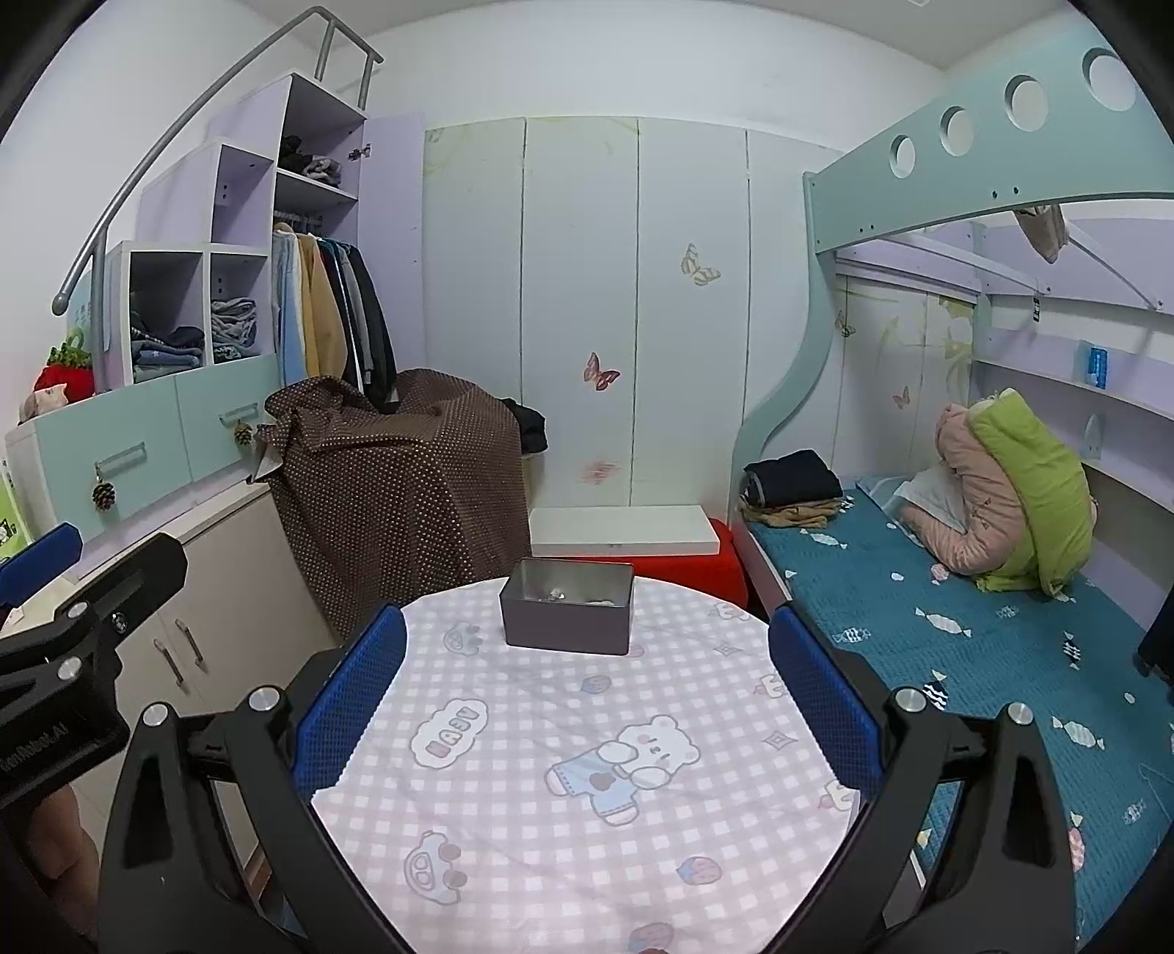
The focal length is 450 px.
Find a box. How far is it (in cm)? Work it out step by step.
Position in the image: (566, 615)
Edges: (500, 601), (632, 610)
Apparent span = √((632 - 500)² + (610 - 601)²) = 132 px
Real span ≈ 14.1 cm
Distance from the camera = focal length · real span / apparent span = 450 · 14.1 / 132 = 48.1 cm
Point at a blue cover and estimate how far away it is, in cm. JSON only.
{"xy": [954, 624], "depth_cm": 79.4}
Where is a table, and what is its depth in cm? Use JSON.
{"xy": [513, 807], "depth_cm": 28.9}
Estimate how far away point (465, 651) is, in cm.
48.2
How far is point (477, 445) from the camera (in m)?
1.024
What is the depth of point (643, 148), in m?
1.262
